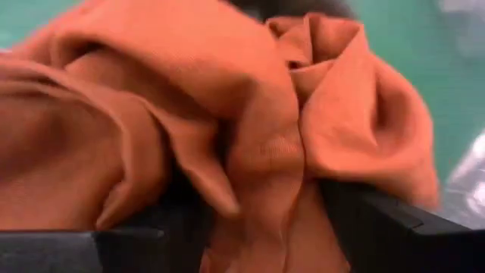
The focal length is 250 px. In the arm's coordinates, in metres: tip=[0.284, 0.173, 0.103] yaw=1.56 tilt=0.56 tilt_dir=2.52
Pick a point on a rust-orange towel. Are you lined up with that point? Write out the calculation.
Rust-orange towel: pixel (264, 189)
Going straight down, the gripper lands at: (267, 181)
Gap right in the picture ≈ -0.012 m
Gap up in the picture ≈ -0.001 m
Picture right, in the arm's axes = (cos(yaw), sin(yaw)) = (cos(1.56), sin(1.56)) = (0.011, 1.000)
Picture up, in the arm's axes = (-sin(yaw), cos(yaw)) = (-1.000, 0.011)
Move = gap right × picture right + gap up × picture up = -0.012 × (0.011, 1.000) + (-0.001) × (-1.000, 0.011) = (0.001, -0.012) m
New position = tip + move = (0.284, 0.173) + (0.001, -0.012) = (0.285, 0.161) m
Length of the move = √(0.001² + (-0.012)²) = 0.012 m
Lined up (within 0.02 m)? 0.012 < 0.02, so yes
